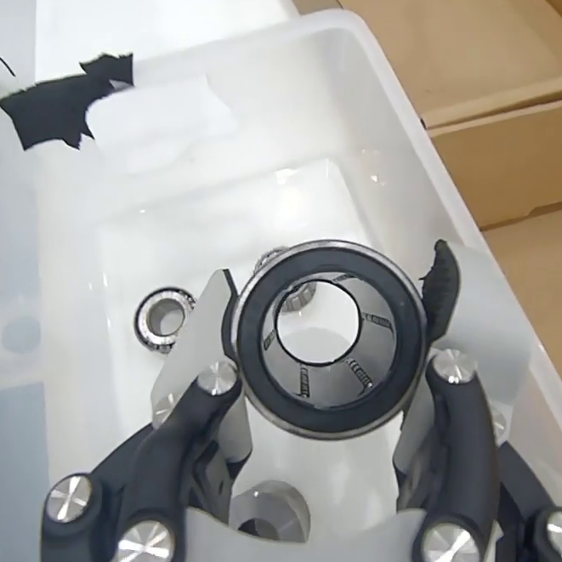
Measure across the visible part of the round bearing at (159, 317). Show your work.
Real span ≈ 3.5 cm
Edge pixels: (145, 345), (175, 287)
Span in the image = sqrt((175 - 145)^2 + (345 - 287)^2) = 65 px
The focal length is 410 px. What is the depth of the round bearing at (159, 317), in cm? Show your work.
Distance = focal length * real span / span in the image = 410 * 3.5 / 65 = 22.1 cm
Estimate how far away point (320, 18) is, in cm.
19.6
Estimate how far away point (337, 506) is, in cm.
19.9
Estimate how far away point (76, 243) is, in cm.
26.0
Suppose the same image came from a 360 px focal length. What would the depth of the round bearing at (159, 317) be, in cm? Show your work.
Distance = focal length * real span / span in the image = 360 * 3.5 / 65 = 19.4 cm
